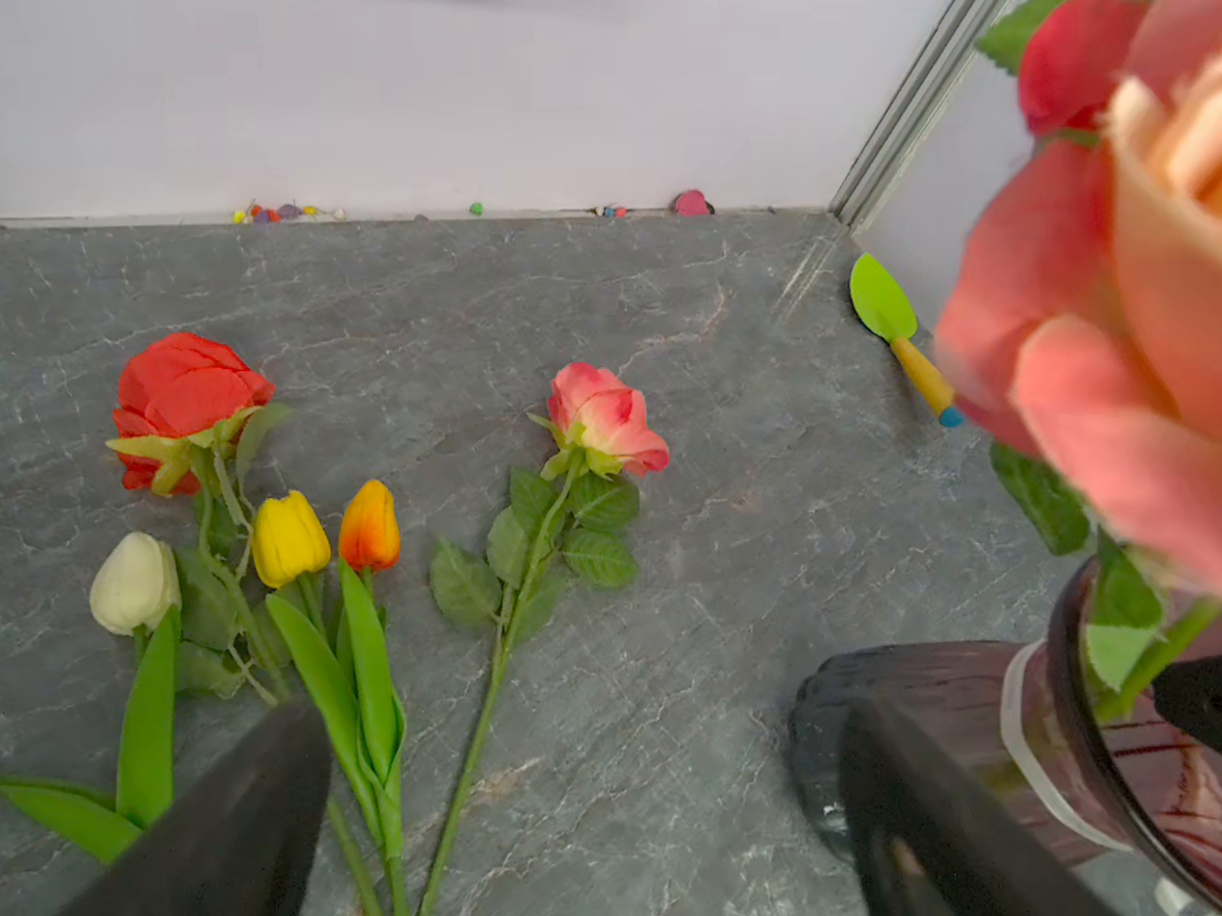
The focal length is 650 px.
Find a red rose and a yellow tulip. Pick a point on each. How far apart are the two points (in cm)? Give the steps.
Red rose: at (190, 384), depth: about 35.5 cm
Yellow tulip: at (286, 532), depth: about 33.6 cm
Gap in the image plane: about 9.4 cm
Depth gap = 35.5 - 33.6 = 1.9 cm
Distance = sqrt(gap in the image plane^2 + depth gap^2) = sqrt(9.4^2 + 1.9^2) = 9.6 cm
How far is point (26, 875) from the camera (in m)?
0.260
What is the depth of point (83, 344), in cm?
41.1
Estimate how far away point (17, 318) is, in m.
0.410
